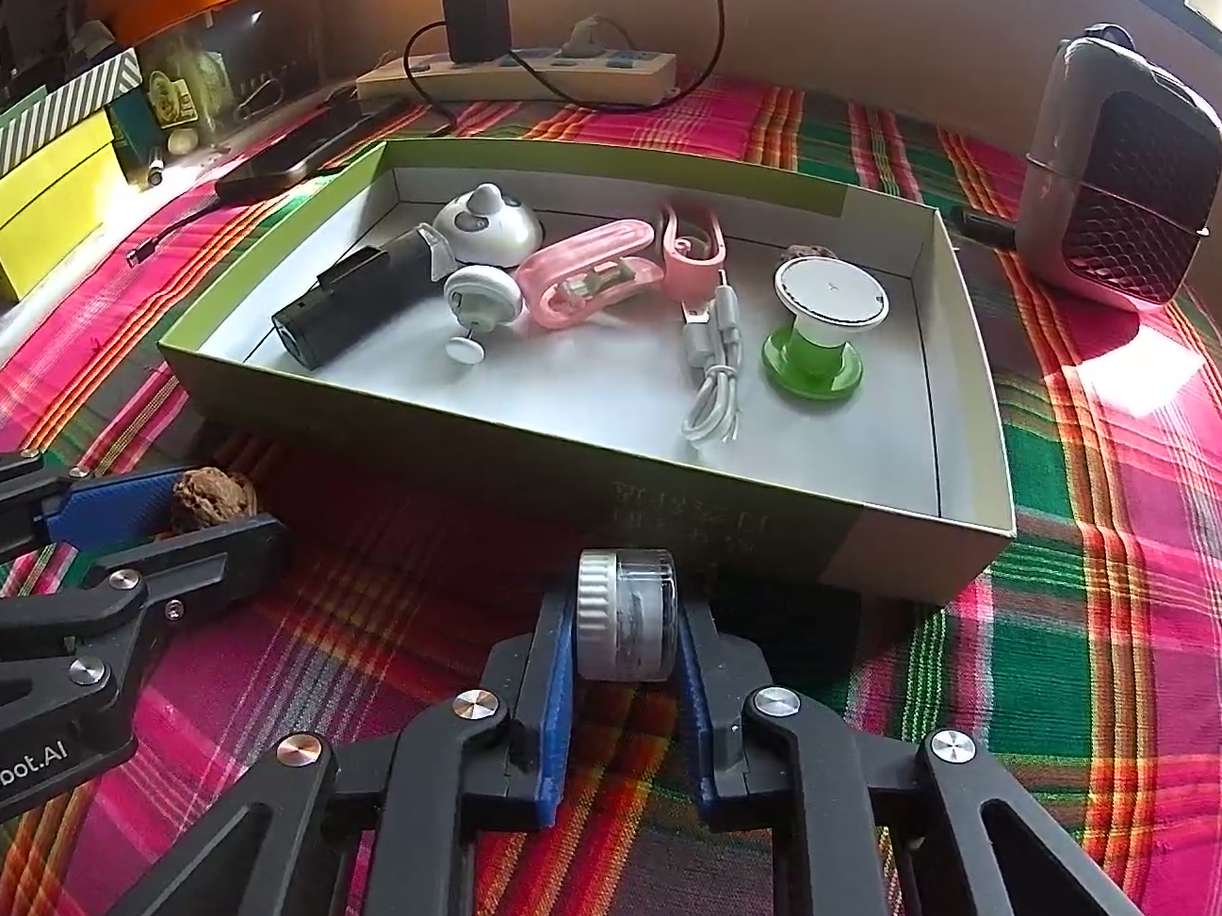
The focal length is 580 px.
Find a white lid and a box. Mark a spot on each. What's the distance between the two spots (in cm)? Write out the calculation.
White lid: pixel (597, 615), depth ≈ 10.0 cm
Box: pixel (716, 501), depth ≈ 11.6 cm
Difference across the image ≈ 3.0 cm
Depth difference = 11.6 - 10.0 = 1.6 cm
Straight-line distance = sqrt(difference across the image^2 + depth difference^2) = sqrt(3.0^2 + 1.6^2) = 3.4 cm
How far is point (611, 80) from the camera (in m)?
0.339
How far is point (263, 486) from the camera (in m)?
0.151
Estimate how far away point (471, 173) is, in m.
0.230
